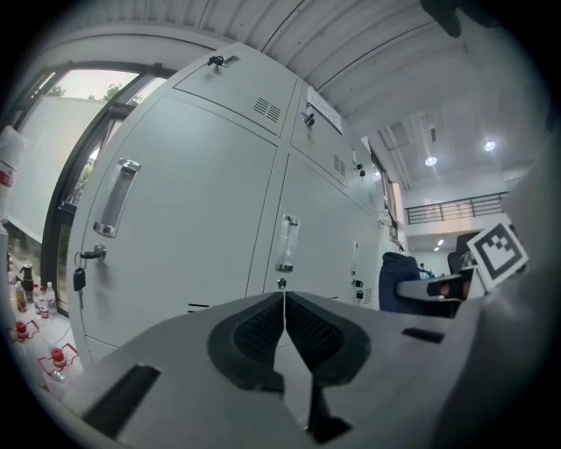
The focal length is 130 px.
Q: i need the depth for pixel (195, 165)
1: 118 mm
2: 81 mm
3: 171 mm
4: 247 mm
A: 3
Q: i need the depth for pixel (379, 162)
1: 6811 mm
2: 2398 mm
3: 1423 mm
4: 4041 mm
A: 4
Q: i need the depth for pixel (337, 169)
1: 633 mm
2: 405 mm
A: 2
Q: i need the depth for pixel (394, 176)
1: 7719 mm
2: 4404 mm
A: 2
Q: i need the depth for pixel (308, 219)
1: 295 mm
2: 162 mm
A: 1
